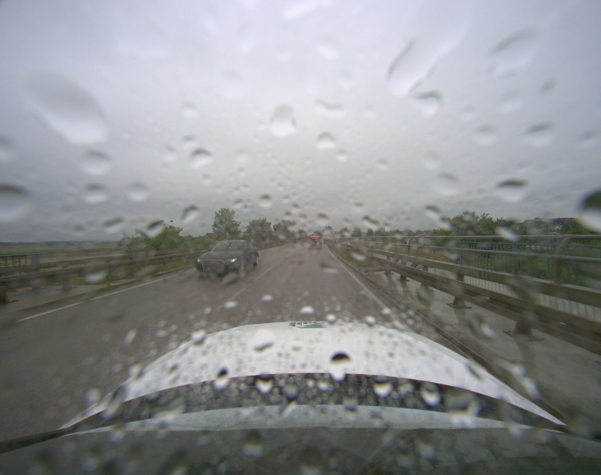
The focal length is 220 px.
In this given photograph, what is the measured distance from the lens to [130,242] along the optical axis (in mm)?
16149

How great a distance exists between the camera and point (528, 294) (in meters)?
3.08

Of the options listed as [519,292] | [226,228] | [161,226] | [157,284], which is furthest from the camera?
[226,228]

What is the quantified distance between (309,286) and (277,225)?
51.7m

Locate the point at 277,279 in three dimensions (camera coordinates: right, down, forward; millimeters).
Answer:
(-1016, 1591, 8400)

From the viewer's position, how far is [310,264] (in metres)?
13.0

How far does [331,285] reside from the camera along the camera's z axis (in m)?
7.25

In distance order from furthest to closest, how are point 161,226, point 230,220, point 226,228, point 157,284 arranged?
point 230,220 → point 226,228 → point 161,226 → point 157,284

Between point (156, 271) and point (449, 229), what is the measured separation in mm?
52583

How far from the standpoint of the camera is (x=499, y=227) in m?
33.0

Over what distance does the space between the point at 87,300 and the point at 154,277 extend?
3.07 meters

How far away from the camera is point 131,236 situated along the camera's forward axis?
49.3ft

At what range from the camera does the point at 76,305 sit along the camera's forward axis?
5.21 meters

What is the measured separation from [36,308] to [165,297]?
2422 millimetres

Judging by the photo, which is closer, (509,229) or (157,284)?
(157,284)

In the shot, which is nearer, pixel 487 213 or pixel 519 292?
pixel 519 292

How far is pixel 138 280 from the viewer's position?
25.8 ft

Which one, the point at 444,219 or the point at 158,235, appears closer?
the point at 158,235

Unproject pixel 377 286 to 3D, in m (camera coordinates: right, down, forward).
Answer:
(2.17, 1.49, 6.76)

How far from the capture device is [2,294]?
5.05 meters

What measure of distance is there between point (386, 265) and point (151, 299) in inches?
280

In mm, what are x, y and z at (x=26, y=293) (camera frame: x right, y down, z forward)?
(-7488, 1516, 6057)

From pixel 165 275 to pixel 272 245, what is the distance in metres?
25.5
